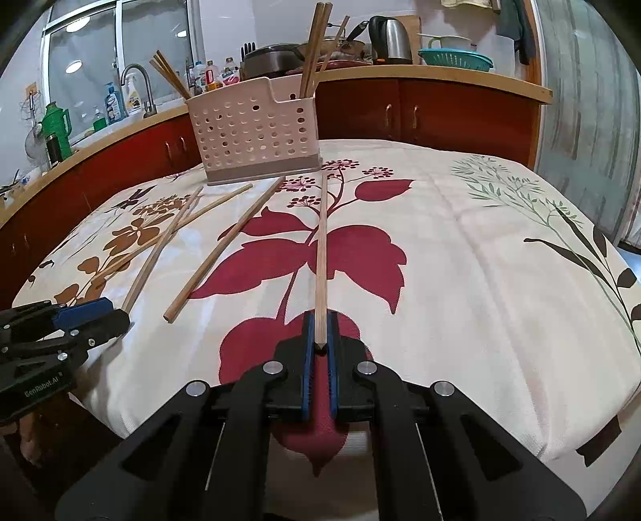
Work out which of the surface at (432, 199) and the caddy near (256, 128) is closer to the camera. The surface at (432, 199) is closer.
What's the distance from my viewpoint to the surface at (323, 388), in mm? Depth: 100 millimeters.
Let me know the depth of the surface at (120, 266). Answer in mm. Close to 204 millimeters.
Of the surface at (236, 289) and the surface at (151, 378), which has the smaller depth? The surface at (151, 378).
Between the surface at (151, 378) and the caddy near (256, 128), how far is it, in mm? Straight line: 311 millimeters.
I'd like to know the distance between the surface at (323, 388) and the surface at (432, 199). Answer in mm. Straight line: 217 millimeters.
How far does the surface at (517, 261) sit from the surface at (481, 236), in mm? Roughly 41 millimeters in a straight line.
